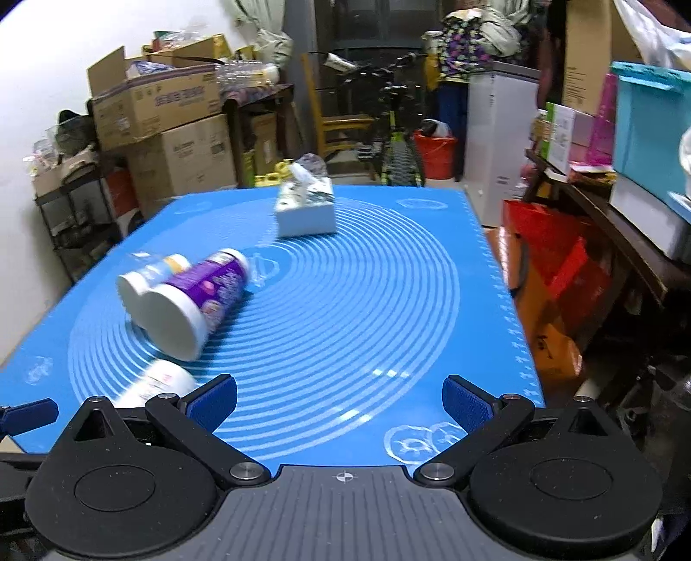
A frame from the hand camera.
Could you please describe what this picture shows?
A black gripper with blue pads faces a table with a blue patterned covering that holds several containers lying on their sides and a tissue box, in a cluttered room with cardboard boxes and a bicycle.
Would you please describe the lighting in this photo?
The scene is brightly lit, with some small glare spots on the blue table surface.
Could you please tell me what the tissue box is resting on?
The tissue box is on the table with the blue patterned covering.
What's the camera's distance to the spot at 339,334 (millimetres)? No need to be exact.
316 mm
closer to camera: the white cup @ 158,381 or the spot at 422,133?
the white cup @ 158,381
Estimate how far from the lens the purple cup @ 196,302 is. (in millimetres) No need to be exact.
273 mm
